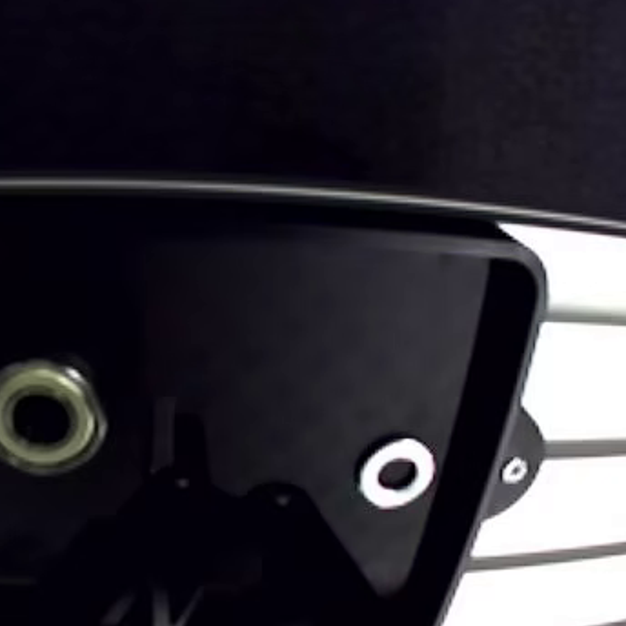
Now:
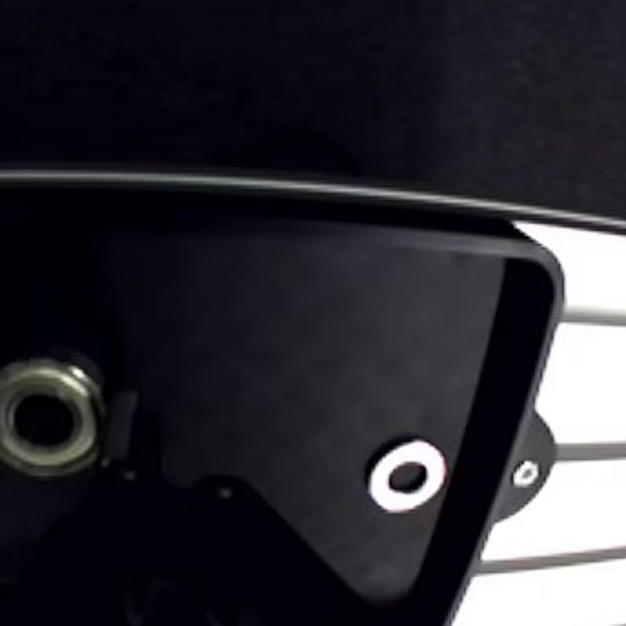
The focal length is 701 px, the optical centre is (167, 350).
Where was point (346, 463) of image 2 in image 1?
[336, 460]
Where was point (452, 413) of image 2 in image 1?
[439, 412]
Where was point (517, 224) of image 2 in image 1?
[501, 225]
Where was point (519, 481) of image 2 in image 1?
[508, 478]
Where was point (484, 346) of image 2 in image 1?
[471, 345]
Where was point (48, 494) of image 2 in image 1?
[45, 492]
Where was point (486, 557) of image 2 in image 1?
[476, 554]
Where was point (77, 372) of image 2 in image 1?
[73, 373]
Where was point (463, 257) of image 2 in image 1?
[447, 258]
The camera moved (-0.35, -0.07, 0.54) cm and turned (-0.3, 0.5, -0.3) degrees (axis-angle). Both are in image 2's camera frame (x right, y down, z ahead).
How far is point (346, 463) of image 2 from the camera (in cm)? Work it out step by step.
Same point in image 1: (336, 460)
Lens distortion: too large to triangulate
Depth ≈ 19.4 cm
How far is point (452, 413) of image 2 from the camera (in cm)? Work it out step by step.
Same point in image 1: (439, 412)
Lens distortion: too large to triangulate
Depth ≈ 18.8 cm
